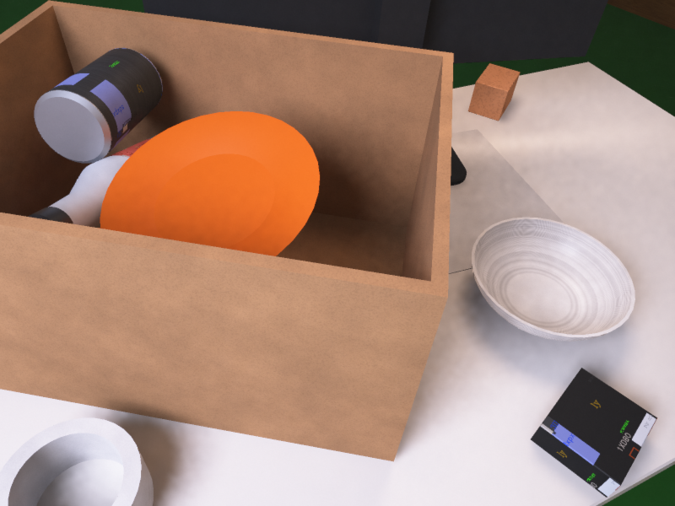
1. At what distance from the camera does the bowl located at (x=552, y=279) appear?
roughly 60.1 centimetres
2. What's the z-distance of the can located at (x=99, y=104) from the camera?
roughly 44.1 centimetres
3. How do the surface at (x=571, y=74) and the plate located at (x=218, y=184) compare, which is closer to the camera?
the plate located at (x=218, y=184)
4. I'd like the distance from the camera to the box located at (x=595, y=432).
roughly 45.1 centimetres
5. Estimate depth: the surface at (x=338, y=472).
roughly 44.2 centimetres
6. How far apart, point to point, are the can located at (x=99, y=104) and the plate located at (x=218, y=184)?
roughly 11.8 centimetres
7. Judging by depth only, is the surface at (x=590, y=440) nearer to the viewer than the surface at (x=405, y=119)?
yes
